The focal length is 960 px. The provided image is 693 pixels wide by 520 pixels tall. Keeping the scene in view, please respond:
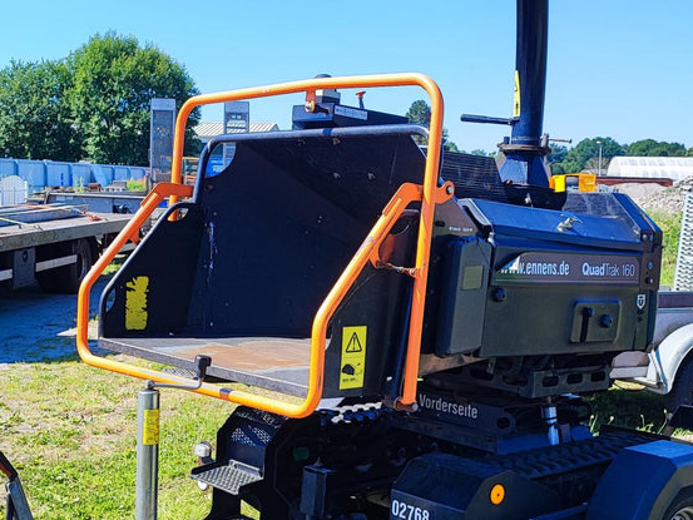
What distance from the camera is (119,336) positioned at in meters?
4.15

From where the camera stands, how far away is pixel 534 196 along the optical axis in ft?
15.3

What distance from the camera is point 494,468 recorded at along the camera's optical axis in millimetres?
3710

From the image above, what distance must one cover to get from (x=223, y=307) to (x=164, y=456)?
7.58ft

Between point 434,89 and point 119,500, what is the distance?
10.8ft

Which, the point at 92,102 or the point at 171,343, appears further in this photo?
the point at 92,102

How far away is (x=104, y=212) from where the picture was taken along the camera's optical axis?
17120mm

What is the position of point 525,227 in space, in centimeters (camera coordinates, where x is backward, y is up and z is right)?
(-383, 13, 70)

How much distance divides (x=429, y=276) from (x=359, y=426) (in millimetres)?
1303

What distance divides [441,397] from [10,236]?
9.41 m

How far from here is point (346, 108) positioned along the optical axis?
13.1 feet

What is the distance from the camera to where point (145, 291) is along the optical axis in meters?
4.24

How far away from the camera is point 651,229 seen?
4498 mm

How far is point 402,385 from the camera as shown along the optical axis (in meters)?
3.33

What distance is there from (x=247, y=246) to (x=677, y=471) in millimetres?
2102

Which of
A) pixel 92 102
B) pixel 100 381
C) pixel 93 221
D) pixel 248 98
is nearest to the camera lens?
pixel 248 98

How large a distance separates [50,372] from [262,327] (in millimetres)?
5118

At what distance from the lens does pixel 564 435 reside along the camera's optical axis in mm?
4473

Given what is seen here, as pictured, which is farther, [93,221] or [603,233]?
[93,221]

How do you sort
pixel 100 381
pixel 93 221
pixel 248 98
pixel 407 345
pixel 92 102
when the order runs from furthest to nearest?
pixel 92 102
pixel 93 221
pixel 100 381
pixel 248 98
pixel 407 345

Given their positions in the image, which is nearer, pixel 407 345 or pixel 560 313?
pixel 407 345

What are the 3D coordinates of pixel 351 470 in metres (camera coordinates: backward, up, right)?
(-4.35, -0.96, 0.02)

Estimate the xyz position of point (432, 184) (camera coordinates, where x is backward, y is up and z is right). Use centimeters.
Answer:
(-325, 25, 29)
